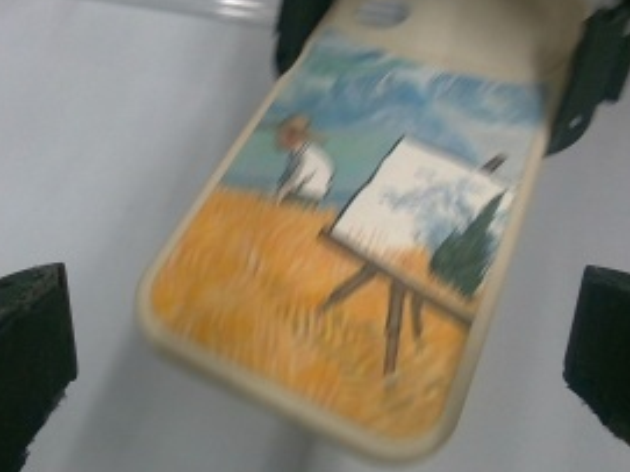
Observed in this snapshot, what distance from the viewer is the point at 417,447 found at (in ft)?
0.366

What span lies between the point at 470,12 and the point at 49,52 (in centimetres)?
25.3

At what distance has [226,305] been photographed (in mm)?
125

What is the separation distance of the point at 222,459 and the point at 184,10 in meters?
0.269

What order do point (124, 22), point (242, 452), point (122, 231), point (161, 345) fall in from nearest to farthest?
point (161, 345), point (242, 452), point (122, 231), point (124, 22)

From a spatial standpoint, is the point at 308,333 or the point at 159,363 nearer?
the point at 308,333

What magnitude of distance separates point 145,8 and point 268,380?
290mm

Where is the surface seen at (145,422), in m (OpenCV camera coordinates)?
(-0.068, 0.074, 0.194)

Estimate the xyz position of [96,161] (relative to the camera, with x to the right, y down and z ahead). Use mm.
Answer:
(-115, -39, 258)

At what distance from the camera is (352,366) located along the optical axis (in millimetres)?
119

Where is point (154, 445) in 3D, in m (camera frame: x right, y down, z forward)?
(-0.063, 0.082, 0.190)

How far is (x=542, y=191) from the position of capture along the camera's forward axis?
259 millimetres

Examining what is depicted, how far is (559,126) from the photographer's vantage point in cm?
14.9

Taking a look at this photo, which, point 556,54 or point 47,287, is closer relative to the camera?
point 47,287

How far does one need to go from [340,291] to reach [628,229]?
0.188m

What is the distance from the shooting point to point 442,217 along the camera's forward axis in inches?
5.43

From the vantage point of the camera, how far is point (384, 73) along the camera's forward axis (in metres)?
0.162

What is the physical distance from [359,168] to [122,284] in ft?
0.438

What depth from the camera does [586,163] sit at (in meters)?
0.269

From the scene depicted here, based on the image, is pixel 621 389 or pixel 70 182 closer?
pixel 621 389

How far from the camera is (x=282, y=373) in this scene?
119 mm

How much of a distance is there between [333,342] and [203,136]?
0.179m

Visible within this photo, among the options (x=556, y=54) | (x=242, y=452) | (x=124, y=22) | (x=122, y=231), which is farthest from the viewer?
(x=124, y=22)
